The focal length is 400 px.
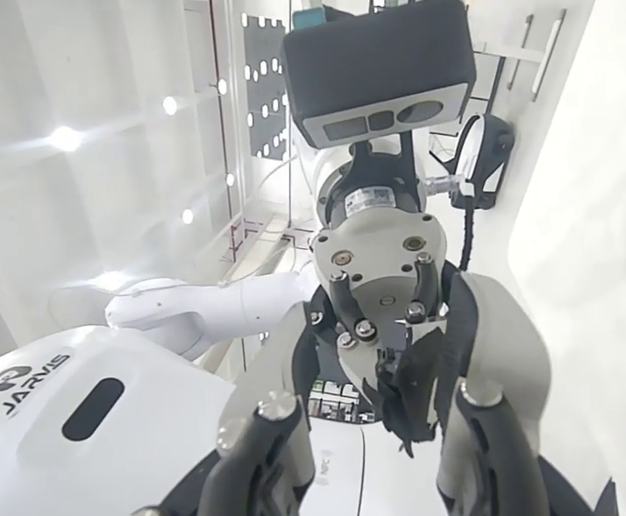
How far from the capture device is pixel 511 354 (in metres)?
0.084

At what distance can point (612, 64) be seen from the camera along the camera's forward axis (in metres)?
0.432

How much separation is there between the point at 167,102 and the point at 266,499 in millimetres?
7136

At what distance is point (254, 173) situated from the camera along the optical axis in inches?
316.41

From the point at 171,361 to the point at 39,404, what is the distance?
4.90 inches

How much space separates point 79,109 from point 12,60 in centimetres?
68.9

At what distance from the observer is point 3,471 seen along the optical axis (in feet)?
1.105

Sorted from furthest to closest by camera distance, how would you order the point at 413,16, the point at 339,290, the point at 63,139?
the point at 63,139 → the point at 339,290 → the point at 413,16

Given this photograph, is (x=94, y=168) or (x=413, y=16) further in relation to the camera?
(x=94, y=168)

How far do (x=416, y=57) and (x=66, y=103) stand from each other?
19.988 ft

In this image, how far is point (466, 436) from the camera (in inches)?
2.93

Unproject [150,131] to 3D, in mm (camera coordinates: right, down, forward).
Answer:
(-2246, -1741, 6322)

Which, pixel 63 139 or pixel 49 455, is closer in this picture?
pixel 49 455

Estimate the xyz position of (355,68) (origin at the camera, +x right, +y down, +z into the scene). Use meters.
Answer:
(0.016, -0.063, 0.139)

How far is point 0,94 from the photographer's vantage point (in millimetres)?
4800

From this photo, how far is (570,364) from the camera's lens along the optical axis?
38.1 centimetres

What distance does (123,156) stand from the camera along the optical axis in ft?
19.534

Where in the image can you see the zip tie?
(411, 396)
